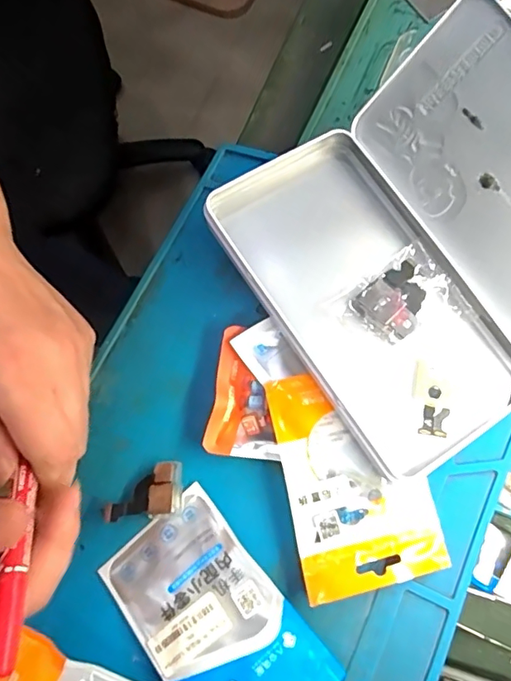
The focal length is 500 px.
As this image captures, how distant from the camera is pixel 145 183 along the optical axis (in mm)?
1279

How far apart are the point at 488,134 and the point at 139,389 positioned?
250mm

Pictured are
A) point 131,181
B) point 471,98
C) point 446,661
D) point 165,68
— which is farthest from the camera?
point 165,68

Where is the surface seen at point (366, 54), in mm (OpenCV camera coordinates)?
(83, -204, 357)

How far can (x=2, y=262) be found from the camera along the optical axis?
0.268m

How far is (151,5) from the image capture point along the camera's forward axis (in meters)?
1.415

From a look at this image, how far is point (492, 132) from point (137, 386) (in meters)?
0.252

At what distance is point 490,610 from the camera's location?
248 millimetres

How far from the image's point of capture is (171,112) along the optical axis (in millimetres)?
1412

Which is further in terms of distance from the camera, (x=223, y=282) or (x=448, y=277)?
(x=223, y=282)

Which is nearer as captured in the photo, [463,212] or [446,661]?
[446,661]

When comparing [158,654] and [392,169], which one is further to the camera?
[392,169]

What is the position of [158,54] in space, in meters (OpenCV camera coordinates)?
(-0.235, -0.751, 1.419)

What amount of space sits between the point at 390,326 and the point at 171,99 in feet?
4.355

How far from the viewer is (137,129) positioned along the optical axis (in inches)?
56.45

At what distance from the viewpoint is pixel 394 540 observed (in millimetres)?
249

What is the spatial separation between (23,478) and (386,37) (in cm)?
36.3

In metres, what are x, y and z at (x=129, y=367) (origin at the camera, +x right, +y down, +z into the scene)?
(-0.072, 0.017, 0.324)

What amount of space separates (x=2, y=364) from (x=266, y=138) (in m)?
0.226

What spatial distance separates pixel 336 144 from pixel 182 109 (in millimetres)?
1211

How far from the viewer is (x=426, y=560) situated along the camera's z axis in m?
0.245

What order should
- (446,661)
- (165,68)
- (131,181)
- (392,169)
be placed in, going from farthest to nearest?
(165,68) > (131,181) > (392,169) > (446,661)

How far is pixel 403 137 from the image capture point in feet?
0.963
